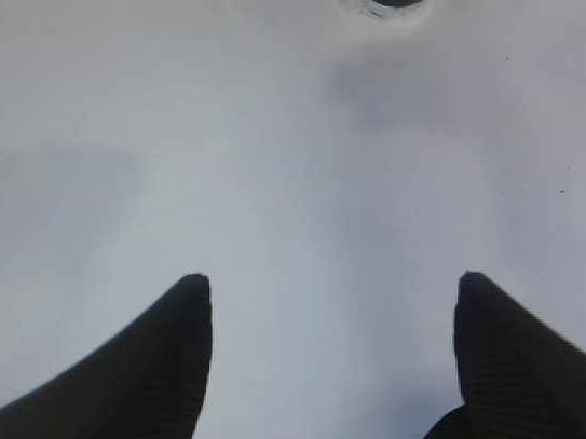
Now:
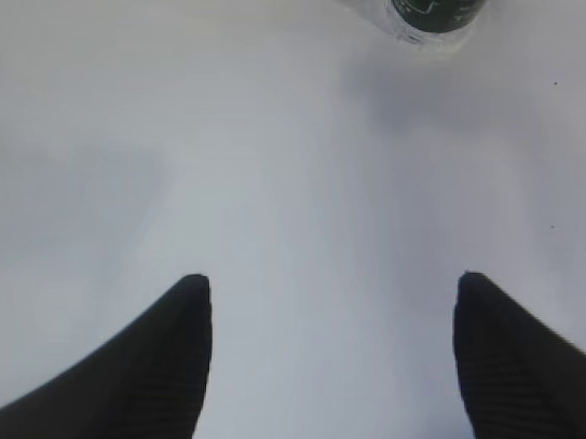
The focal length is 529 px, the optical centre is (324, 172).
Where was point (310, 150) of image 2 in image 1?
[276, 121]
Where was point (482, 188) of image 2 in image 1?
[441, 156]
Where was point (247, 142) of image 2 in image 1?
[215, 114]
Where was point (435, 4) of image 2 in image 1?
out of view
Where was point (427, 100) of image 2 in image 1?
[389, 73]
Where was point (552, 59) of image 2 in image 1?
[506, 34]
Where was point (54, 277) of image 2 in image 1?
[24, 246]
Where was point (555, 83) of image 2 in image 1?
[509, 57]
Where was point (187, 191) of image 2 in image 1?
[155, 161]
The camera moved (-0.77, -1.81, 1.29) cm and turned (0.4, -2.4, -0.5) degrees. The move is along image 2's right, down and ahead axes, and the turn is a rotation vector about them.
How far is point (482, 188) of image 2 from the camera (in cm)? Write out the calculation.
Match in image 1: (441, 156)
Lens distortion: small
With the camera's turn undone = (441, 156) rotated by (-0.4, 2.4, 0.5) degrees = (465, 161)
Shift in y = 161 − 188 = -27 px
Pixels from centre = 161 − 172 = -11 px
Depth = (focal length × move down − pixels from centre × move ahead) / shift = (529 × (-1.81) − (-11) × 1.29) / (-27) = (-957.49 − (-14.19)) / (-27) = -943.3 / (-27) = 34.9 cm
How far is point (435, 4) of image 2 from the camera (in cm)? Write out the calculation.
Match in image 1: out of view, so can't triangulate
Depth by eye ≈ 29.4 cm
